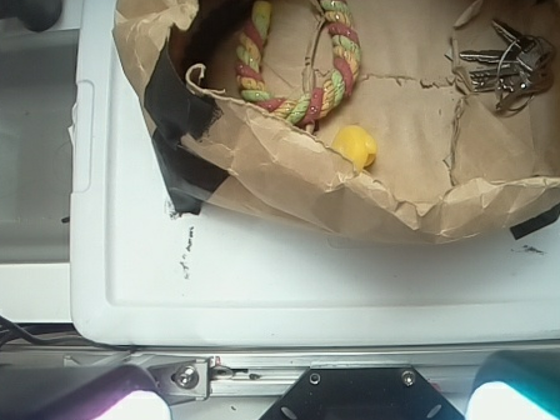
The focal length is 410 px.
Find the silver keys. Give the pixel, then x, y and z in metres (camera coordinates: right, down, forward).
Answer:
[506, 64], at (0.158, -0.103, 0.282)

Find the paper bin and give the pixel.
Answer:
[423, 206]

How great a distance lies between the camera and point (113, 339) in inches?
10.87

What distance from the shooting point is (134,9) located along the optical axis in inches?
7.79

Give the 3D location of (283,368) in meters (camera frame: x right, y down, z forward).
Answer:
(0.002, 0.103, 0.263)

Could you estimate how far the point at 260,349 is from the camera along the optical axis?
26.9 cm

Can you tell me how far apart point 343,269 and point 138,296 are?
5.54 inches

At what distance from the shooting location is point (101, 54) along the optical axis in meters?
0.307

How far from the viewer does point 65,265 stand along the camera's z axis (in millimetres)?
293

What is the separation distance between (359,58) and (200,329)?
0.698 feet

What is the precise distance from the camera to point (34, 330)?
0.290 metres

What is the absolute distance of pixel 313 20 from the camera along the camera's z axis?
300 millimetres

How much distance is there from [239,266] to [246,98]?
11.2 cm

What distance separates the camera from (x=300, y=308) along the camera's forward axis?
10.65 inches

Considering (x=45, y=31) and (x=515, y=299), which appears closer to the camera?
(x=515, y=299)

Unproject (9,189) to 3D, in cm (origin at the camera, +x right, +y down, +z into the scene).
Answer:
(-20.5, -1.6, 31.3)

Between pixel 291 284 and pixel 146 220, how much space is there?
0.359ft

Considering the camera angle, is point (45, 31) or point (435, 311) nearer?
point (435, 311)

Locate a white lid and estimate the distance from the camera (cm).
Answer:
[360, 290], 26.9 cm
